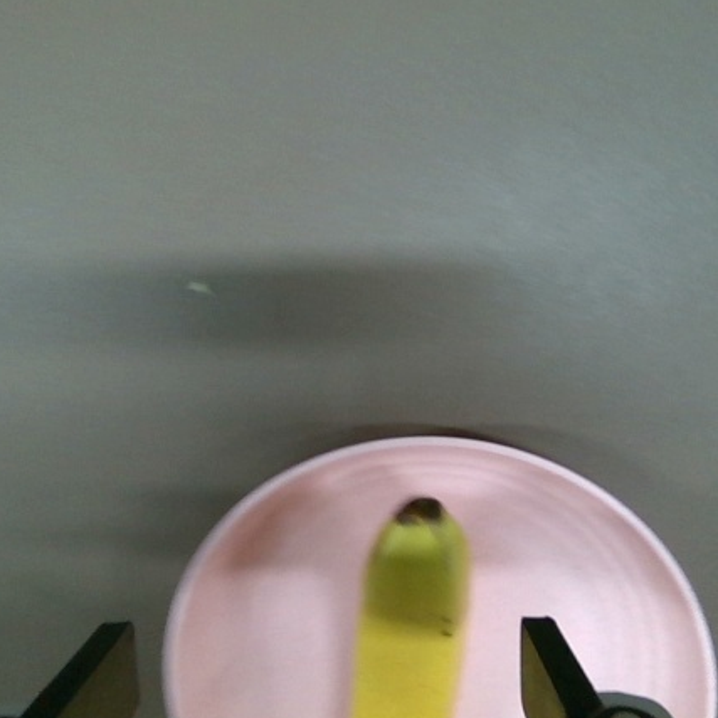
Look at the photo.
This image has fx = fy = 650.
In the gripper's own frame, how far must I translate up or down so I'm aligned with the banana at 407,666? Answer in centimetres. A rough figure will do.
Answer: 5 centimetres down
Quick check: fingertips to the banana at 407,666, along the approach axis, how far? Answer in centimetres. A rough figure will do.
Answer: ~8 centimetres
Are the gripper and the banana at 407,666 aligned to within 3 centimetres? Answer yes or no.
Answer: no
